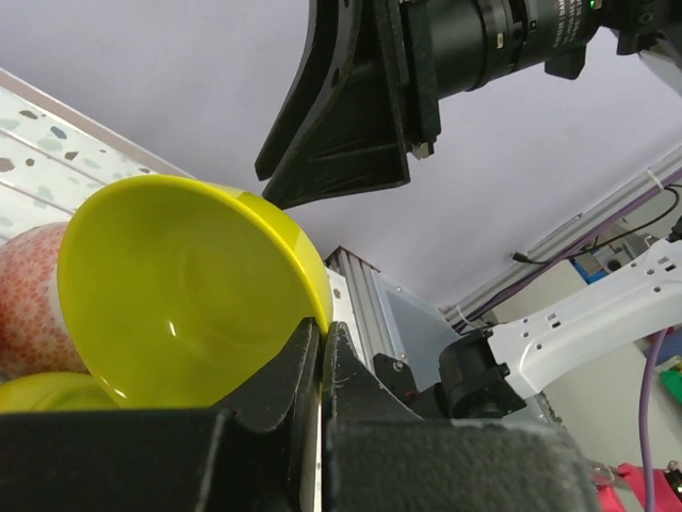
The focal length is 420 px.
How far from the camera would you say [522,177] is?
63.6cm

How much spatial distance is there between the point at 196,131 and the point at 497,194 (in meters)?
0.45

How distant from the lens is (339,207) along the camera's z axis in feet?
2.04

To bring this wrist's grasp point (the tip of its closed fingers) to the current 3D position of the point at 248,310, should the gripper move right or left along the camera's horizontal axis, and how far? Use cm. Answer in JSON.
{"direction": "left", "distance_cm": 3.9}

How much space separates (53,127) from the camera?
1.312 ft

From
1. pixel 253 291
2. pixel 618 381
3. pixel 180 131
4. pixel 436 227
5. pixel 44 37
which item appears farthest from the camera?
pixel 618 381

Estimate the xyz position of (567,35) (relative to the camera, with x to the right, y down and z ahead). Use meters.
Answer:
(0.117, -0.119, 0.219)

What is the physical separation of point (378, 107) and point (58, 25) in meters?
0.39

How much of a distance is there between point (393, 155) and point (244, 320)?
0.12 m

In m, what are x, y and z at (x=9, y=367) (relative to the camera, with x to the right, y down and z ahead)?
(-0.192, 0.061, 0.233)

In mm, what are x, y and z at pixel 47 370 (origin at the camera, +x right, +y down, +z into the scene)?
(-170, 63, 232)

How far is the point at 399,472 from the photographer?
31 millimetres

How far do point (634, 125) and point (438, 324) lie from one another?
0.44m

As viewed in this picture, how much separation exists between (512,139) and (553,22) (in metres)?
0.40

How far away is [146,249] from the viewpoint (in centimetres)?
17.5

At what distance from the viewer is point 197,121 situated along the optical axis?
492 mm

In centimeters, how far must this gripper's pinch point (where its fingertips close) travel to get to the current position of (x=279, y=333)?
5.2

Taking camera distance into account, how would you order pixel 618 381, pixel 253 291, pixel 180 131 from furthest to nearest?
pixel 618 381
pixel 180 131
pixel 253 291

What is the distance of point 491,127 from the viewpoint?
0.56 m

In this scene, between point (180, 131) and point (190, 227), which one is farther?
point (180, 131)

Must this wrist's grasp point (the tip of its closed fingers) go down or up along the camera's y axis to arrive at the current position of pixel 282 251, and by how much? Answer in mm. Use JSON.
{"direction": "up", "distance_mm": 27}

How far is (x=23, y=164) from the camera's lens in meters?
0.35

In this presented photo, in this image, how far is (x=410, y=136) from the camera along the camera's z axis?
23.1cm

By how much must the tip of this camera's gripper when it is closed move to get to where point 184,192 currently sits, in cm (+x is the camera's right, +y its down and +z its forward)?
(-5.1, -4.9, 0.3)

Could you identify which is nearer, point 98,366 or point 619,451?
point 98,366

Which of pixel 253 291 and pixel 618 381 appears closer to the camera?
pixel 253 291

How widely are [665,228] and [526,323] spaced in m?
0.48
